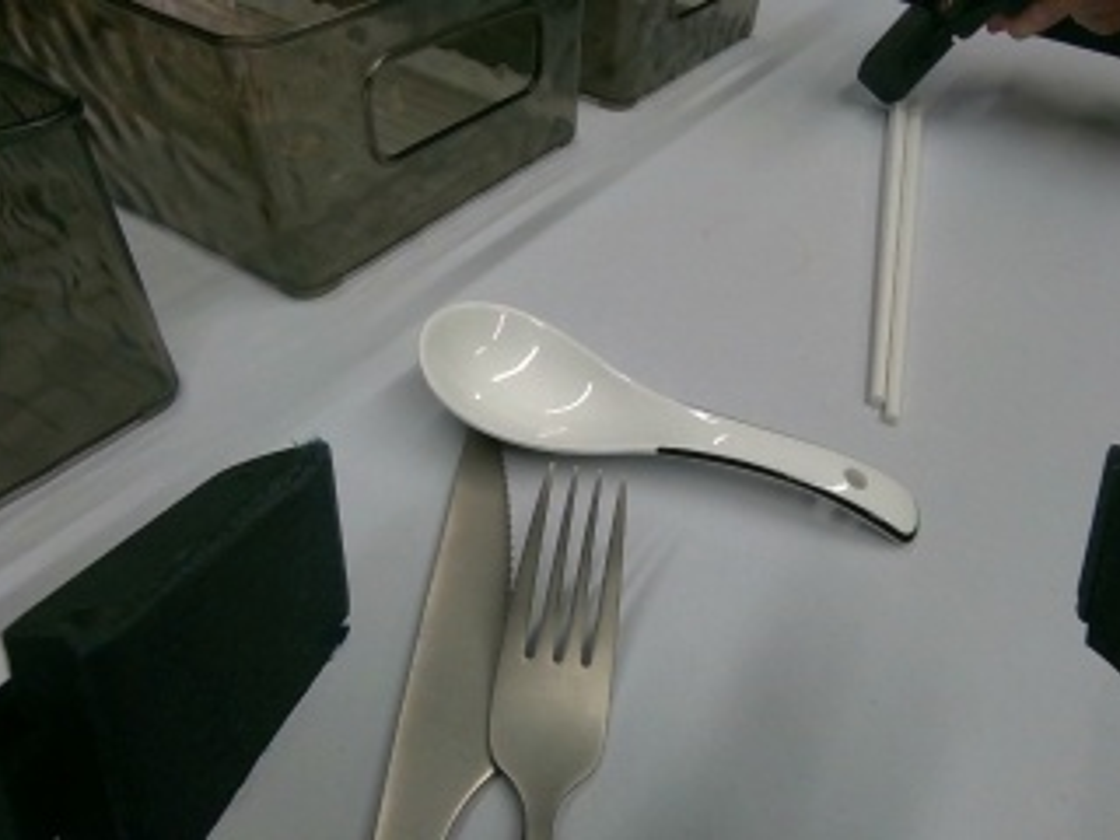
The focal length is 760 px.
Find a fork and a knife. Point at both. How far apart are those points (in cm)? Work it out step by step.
Fork: at (554, 673), depth ≈ 15.9 cm
Knife: at (439, 768), depth ≈ 14.2 cm
Offset across the image ≈ 2.3 cm
Depth offset = 15.9 - 14.2 = 1.7 cm
Distance = √(offset across the image² + depth offset²) = √(2.3² + 1.7²) = 2.9 cm
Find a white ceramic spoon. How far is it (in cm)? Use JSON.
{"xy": [526, 386], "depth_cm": 20.5}
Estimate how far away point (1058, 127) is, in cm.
39.1
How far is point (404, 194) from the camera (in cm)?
24.6
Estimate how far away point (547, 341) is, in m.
0.211
